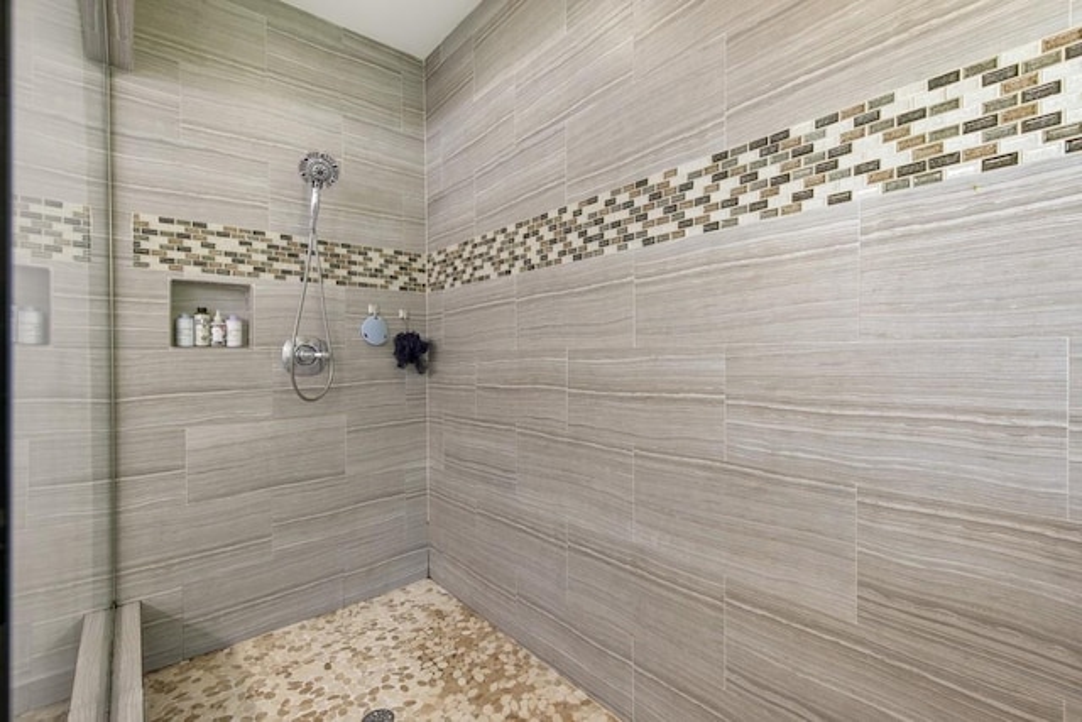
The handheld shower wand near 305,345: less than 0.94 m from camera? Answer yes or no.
no

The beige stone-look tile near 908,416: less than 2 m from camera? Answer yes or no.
yes

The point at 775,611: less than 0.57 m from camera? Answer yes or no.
no

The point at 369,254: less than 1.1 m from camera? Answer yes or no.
no

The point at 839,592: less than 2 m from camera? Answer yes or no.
yes

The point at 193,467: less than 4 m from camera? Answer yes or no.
yes

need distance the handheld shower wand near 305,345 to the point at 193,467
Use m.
0.49 m

